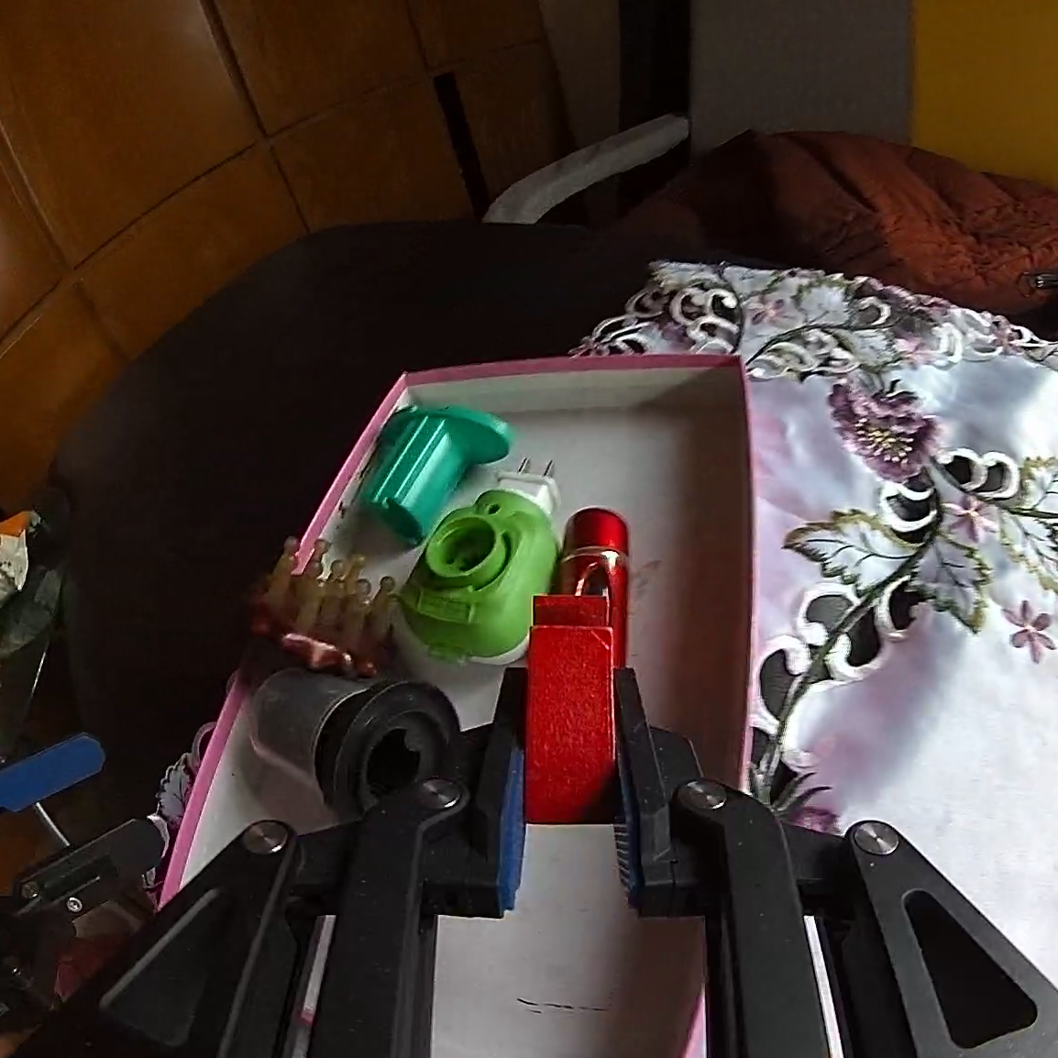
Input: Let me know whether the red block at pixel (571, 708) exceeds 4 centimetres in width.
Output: nope
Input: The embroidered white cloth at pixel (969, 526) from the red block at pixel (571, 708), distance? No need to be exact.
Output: roughly 21 centimetres
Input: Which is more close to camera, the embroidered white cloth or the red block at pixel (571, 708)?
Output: the red block
